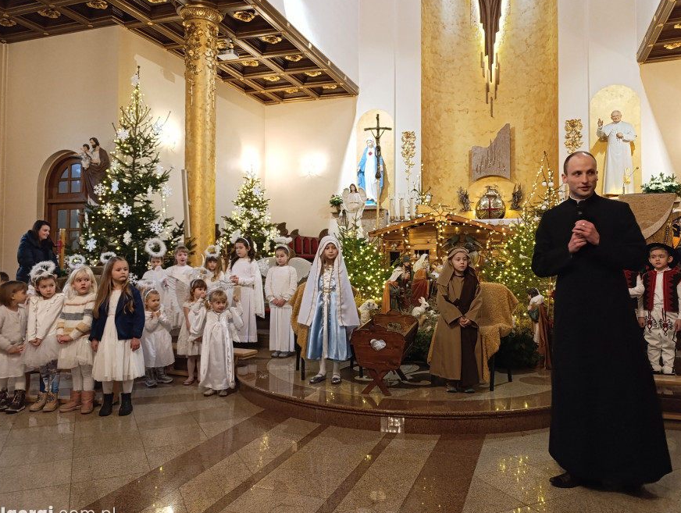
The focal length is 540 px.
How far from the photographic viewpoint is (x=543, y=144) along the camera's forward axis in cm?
1647

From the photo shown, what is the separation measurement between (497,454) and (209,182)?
7.93m

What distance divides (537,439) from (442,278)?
194cm

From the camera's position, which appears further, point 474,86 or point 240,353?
point 474,86

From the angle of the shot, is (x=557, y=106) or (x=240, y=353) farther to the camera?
(x=557, y=106)

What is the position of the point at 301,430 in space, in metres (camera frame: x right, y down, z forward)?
(-0.38, 1.69, 5.33)

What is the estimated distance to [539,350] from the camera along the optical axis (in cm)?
751

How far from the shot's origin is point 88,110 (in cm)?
1185

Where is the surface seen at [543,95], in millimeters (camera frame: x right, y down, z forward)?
(6235, -4954, 16585)

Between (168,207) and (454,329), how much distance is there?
29.4ft

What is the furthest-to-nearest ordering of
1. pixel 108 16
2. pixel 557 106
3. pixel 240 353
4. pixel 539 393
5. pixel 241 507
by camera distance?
1. pixel 557 106
2. pixel 108 16
3. pixel 240 353
4. pixel 539 393
5. pixel 241 507

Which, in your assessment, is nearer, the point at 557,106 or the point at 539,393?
the point at 539,393

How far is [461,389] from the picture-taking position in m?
6.12

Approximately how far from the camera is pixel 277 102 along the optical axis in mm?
17950

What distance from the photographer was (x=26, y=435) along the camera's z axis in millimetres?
5223

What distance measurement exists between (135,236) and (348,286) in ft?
16.3

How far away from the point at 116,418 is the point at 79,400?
0.75 metres

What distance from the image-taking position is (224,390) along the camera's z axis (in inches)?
265

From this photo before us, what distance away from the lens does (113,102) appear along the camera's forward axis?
11.6 metres

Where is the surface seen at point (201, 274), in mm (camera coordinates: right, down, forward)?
(-2138, 275, 8361)

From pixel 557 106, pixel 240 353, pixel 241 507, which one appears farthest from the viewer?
pixel 557 106

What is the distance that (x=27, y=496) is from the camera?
3863 mm

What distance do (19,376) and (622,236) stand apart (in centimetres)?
620
